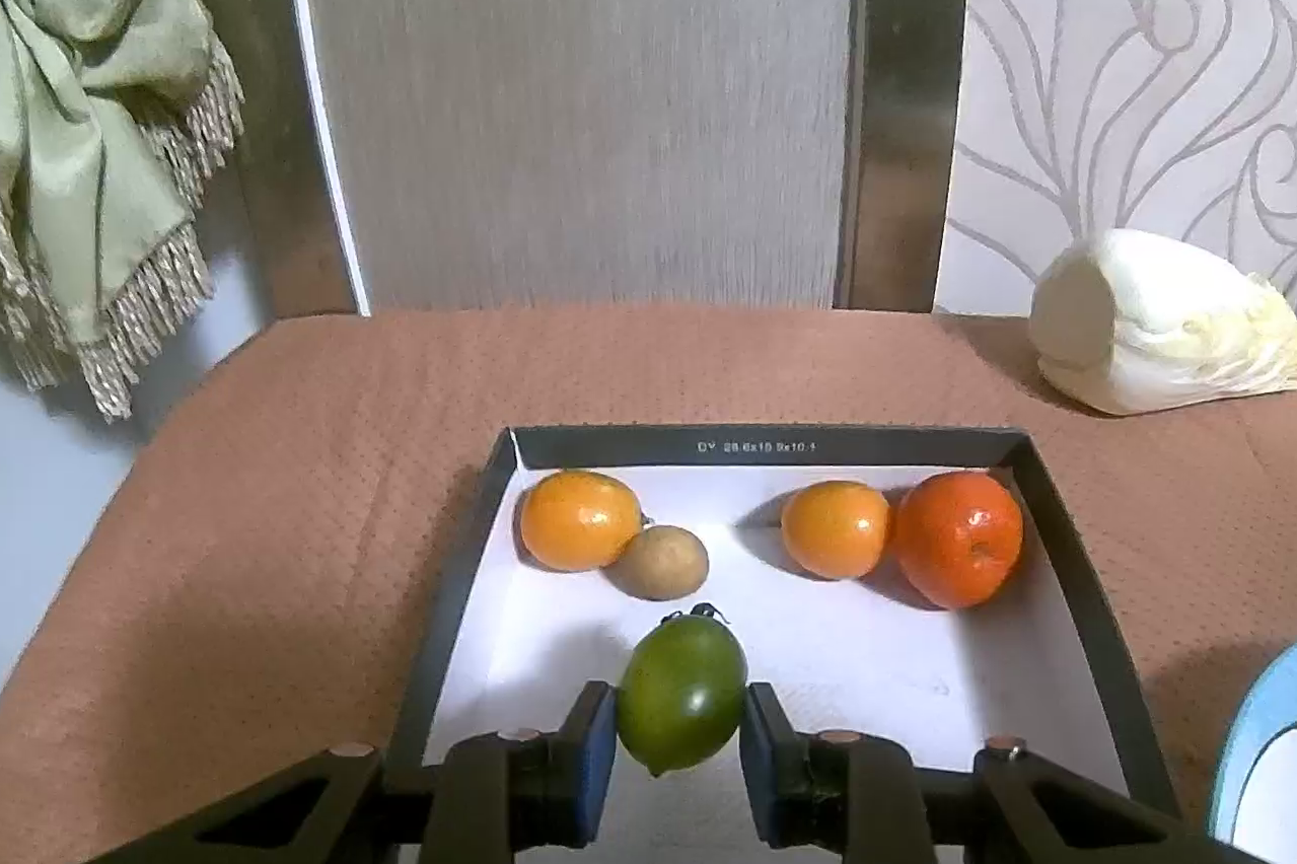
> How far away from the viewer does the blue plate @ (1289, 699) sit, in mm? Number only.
167
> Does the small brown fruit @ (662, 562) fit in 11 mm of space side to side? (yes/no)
no
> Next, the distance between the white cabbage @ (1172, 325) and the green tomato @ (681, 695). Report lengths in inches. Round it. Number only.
10
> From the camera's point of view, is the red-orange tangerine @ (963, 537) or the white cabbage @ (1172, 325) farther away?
white cabbage
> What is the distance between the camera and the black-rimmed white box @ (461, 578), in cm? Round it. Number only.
20
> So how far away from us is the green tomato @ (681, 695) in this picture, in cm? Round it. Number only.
14
